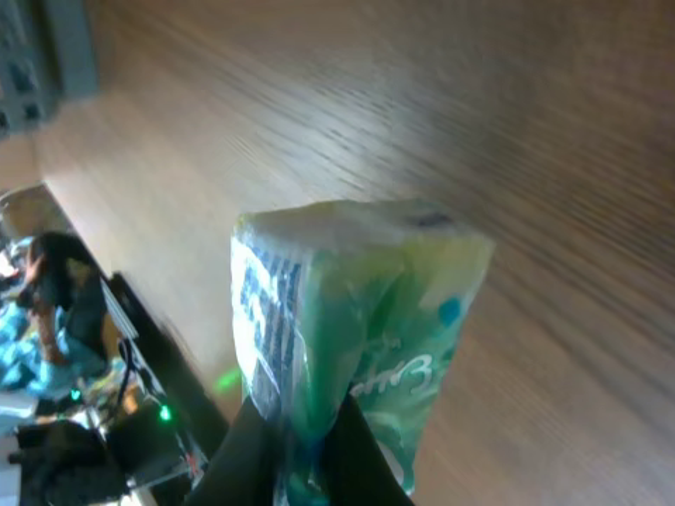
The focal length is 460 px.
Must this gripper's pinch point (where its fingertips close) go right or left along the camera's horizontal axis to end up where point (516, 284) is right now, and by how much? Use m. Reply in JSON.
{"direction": "right", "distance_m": 0.061}

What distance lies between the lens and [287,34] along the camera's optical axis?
170 millimetres

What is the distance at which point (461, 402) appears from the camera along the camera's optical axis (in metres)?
0.174

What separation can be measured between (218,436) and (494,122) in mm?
388

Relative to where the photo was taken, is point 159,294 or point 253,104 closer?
point 253,104

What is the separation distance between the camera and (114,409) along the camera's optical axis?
1.382 ft

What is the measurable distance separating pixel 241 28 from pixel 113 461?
0.376 m

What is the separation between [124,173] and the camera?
0.370m

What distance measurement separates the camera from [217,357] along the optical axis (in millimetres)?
362

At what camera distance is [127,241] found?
1.436 ft

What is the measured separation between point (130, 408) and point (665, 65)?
0.462 metres

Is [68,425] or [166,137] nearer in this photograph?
[166,137]

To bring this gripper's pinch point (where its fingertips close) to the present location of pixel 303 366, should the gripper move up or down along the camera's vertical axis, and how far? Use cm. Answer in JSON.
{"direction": "up", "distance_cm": 1.7}

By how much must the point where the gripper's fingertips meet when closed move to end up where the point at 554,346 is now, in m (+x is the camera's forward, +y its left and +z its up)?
(0.042, -0.071, 0.008)

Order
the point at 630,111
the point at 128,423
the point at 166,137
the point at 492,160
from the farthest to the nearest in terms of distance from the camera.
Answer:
the point at 128,423
the point at 166,137
the point at 492,160
the point at 630,111

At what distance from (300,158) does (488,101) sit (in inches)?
3.42

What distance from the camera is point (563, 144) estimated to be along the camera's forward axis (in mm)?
115

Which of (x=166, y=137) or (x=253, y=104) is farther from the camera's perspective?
(x=166, y=137)

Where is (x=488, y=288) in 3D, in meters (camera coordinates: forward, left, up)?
(0.147, -0.047, -0.011)

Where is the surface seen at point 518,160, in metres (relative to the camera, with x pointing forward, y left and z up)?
(0.125, -0.047, 0.024)

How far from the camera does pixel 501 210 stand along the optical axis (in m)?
0.133

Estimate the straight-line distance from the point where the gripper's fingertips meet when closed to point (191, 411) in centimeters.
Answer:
37.8

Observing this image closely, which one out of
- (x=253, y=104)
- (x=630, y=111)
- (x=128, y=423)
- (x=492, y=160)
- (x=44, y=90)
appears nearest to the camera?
(x=630, y=111)

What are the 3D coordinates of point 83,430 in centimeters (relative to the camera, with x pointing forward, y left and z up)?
(37.9, 22.2, -15.6)

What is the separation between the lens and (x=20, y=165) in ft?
2.123

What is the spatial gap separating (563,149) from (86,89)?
346 mm

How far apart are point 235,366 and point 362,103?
0.795ft
